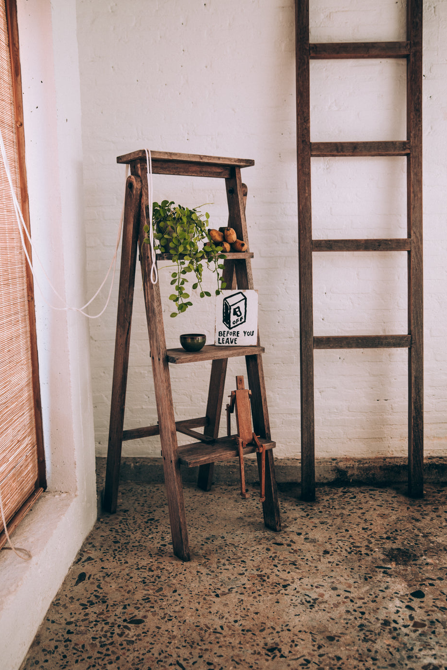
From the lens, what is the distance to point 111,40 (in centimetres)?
254

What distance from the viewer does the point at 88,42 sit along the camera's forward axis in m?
2.54

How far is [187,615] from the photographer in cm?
173

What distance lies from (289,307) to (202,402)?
69 centimetres

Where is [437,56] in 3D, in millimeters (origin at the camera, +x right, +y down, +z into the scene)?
(1052, -1374, 2564)

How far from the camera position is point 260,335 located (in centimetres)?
273

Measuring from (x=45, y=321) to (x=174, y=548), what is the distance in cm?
103

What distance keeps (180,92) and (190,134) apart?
0.68ft

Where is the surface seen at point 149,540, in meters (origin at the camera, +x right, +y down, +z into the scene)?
(-0.31, 0.87, 2.21)

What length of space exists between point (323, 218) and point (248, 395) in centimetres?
108

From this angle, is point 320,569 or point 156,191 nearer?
point 320,569

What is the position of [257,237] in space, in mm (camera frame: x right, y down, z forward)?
(173, -502, 2681)

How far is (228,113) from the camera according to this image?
8.53 ft

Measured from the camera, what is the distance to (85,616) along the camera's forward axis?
1.73 meters

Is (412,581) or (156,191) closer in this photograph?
(412,581)

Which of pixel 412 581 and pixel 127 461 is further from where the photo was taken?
pixel 127 461

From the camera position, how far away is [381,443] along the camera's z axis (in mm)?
2803

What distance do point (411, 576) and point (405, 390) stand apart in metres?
1.06

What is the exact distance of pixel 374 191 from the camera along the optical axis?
2.66 m

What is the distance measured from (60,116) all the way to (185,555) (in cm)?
176

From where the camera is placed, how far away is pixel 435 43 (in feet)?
8.39
